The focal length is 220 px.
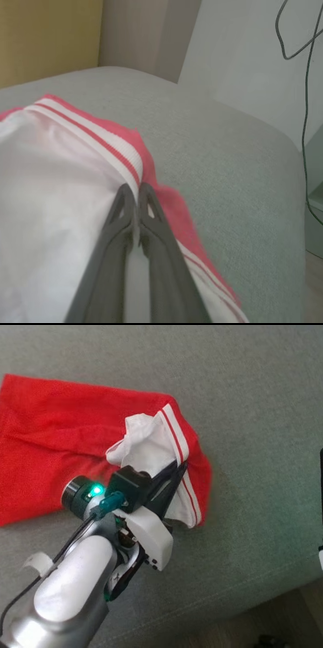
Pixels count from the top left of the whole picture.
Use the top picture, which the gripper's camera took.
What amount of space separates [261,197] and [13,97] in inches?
15.94

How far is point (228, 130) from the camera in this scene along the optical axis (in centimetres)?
43.9

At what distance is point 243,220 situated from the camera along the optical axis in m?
0.259

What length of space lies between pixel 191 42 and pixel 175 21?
183mm

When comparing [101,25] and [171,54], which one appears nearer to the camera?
[101,25]

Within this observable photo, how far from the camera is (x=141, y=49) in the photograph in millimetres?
628

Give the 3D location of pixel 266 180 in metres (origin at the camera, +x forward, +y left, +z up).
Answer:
(0.338, -0.153, -0.028)

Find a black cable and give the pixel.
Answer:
(303, 135)

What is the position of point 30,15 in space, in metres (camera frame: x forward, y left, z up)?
(0.418, 0.265, 0.298)

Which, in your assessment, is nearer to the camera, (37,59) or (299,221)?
(299,221)

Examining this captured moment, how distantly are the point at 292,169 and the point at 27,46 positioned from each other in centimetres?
56.7

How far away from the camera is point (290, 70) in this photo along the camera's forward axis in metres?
0.767

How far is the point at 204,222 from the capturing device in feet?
0.768

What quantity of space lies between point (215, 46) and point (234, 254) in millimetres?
763

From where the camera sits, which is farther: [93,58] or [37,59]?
[93,58]

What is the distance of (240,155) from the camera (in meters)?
0.373

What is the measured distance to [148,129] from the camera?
34.5cm

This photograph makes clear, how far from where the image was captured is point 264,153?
1.318 ft

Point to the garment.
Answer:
(18, 202)
